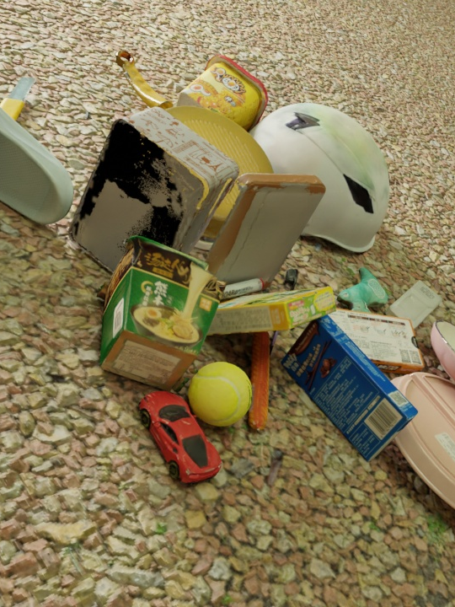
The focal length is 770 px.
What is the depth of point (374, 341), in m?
0.994
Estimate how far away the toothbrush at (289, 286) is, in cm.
98.7
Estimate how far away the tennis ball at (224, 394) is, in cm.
78.9
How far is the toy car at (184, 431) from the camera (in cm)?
75.1
